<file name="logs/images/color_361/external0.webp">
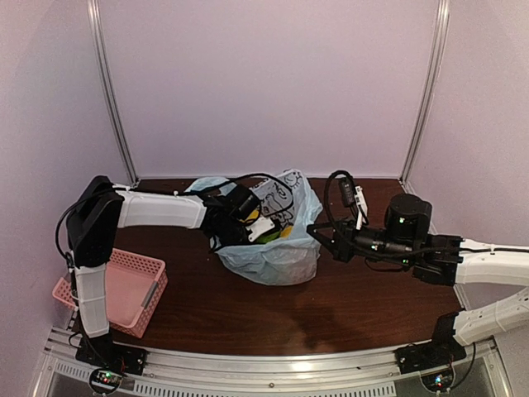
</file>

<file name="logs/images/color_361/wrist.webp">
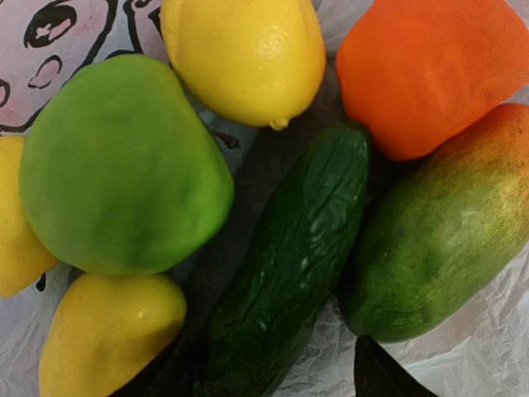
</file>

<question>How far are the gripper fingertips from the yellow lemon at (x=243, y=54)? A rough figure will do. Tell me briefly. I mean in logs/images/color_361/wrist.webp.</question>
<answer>101 mm.</answer>
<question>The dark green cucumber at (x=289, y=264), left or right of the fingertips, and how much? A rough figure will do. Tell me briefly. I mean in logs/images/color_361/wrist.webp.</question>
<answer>About 4 mm to the right.</answer>
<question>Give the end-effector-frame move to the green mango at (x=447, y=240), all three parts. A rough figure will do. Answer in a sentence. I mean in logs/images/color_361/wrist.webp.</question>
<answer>54 mm to the right, 46 mm up and 1 mm forward to get there.</answer>
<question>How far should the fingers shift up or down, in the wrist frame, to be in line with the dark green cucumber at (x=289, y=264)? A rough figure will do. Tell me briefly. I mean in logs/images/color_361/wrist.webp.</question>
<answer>38 mm up.</answer>
